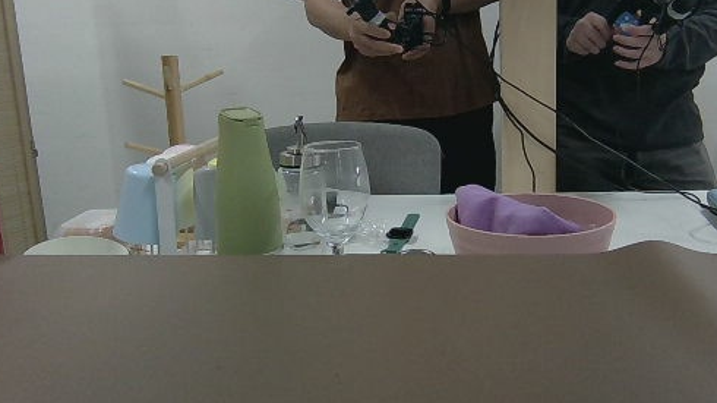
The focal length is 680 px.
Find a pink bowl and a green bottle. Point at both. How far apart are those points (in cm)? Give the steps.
Pink bowl: pixel (591, 238), depth ≈ 71.8 cm
Green bottle: pixel (246, 182), depth ≈ 69.7 cm
Difference in the image plane ≈ 36.4 cm
Depth difference = 71.8 − 69.7 = 2.1 cm
Total distance = √(difference in the image plane² + depth difference²) = √(36.4² + 2.1²) = 36.5 cm
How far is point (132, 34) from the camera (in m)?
2.525
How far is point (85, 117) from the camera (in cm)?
259.3
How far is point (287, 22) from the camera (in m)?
2.490
